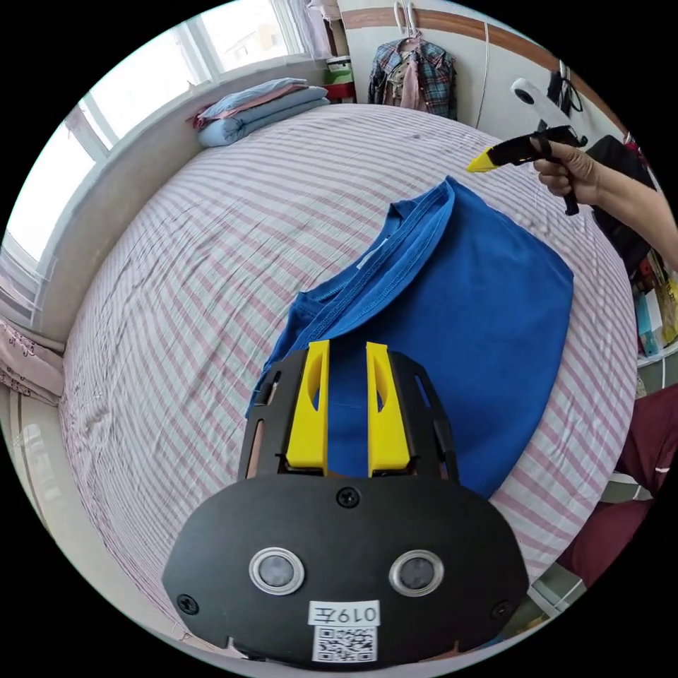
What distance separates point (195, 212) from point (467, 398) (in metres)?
0.72

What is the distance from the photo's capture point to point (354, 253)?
0.912 feet

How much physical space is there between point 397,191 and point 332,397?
1.266ft

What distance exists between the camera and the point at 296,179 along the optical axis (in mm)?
353

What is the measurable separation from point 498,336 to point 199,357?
0.45 meters

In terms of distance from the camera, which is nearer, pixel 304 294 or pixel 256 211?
pixel 304 294

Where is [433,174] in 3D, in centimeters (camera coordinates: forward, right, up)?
(31.7, 20.5, 37.4)

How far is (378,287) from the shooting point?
252 mm

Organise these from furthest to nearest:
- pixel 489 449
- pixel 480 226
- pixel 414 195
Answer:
1. pixel 414 195
2. pixel 480 226
3. pixel 489 449

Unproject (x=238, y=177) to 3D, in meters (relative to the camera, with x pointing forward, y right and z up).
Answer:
(0.401, -0.294, 0.474)

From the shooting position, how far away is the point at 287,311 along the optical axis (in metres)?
0.27

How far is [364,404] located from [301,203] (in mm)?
370

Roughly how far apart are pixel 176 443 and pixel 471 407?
0.45 meters

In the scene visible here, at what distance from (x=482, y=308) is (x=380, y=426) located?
248 mm

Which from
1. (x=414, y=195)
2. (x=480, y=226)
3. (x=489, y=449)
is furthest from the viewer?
(x=414, y=195)

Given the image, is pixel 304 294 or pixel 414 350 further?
pixel 304 294

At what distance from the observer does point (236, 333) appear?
0.915 feet

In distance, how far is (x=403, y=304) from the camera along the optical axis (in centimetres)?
24.4

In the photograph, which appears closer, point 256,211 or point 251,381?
point 251,381

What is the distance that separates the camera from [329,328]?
24.4 centimetres

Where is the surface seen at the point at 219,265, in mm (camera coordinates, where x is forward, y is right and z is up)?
(314, -227, 145)

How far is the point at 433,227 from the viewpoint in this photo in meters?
0.26

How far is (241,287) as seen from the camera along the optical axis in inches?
11.52
